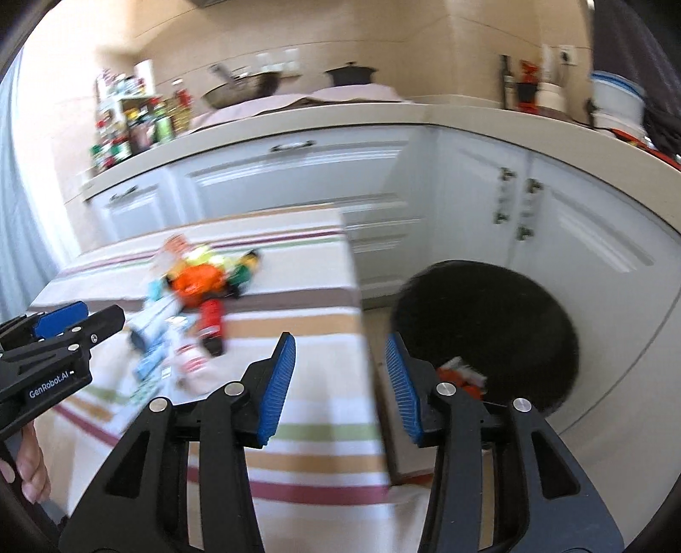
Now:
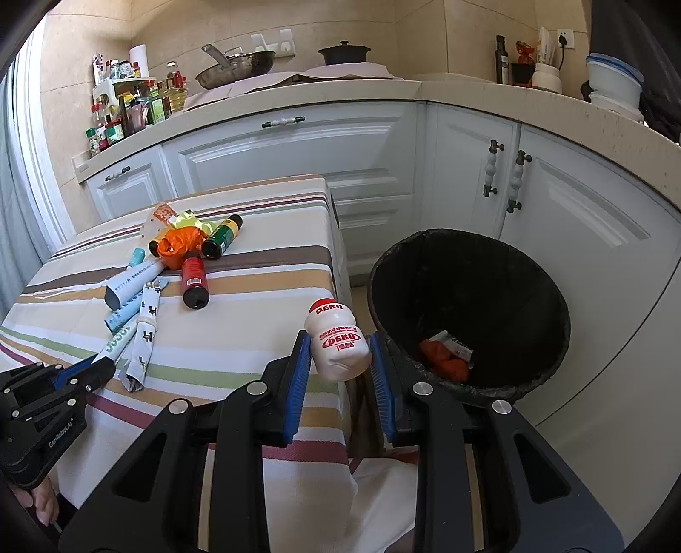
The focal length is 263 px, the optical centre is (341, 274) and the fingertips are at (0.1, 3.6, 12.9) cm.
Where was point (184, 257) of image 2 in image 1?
[204, 296]
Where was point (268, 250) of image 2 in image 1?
[290, 291]
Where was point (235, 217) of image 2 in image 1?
[254, 253]
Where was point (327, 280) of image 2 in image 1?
[353, 323]
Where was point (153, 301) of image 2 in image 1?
[176, 342]
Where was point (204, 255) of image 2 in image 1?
[224, 295]
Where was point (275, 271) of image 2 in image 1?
[298, 315]
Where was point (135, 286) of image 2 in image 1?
[158, 327]
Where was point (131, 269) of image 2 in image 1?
[151, 307]
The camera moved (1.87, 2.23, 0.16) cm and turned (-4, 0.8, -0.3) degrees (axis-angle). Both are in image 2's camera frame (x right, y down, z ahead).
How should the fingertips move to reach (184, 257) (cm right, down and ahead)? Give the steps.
In image 1: (204, 296)
Lens distortion: too large to triangulate
Estimated depth ≈ 23.0 cm
Right of the camera ≈ -15.7 cm
Down from the camera ≈ -1.7 cm
Offset = (right, down, depth) - fingertips = (-15.7, -1.7, 23.0) - (0.1, 3.6, 12.9) = (-15.8, -5.3, 10.1) cm
Would closing now pinch that exact spot? no
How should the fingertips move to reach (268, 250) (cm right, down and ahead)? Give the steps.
In image 1: (290, 291)
Lens distortion: too large to triangulate
Estimated depth ≈ 25.6 cm
Right of the camera ≈ -7.3 cm
Down from the camera ≈ -2.4 cm
Offset = (right, down, depth) - fingertips = (-7.3, -2.4, 25.6) - (0.1, 3.6, 12.9) = (-7.4, -6.0, 12.7) cm
Would closing now pinch that exact spot? no
